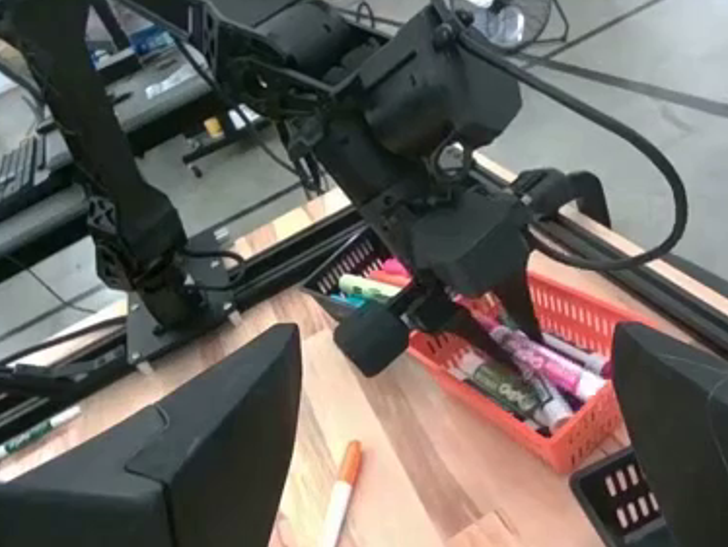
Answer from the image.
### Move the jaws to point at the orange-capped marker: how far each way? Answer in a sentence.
To face the orange-capped marker head-on, the hand should translate 55 mm to the left and 282 mm down.

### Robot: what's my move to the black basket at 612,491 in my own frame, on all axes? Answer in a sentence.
In gripper coordinates, the offset from the fingertips to the black basket at 612,491 is 108 mm to the right, 197 mm down and 176 mm forward.

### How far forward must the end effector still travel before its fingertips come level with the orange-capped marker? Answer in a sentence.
Counting only the direction the gripper points, the orange-capped marker is ahead of the jaw tips by 228 mm.

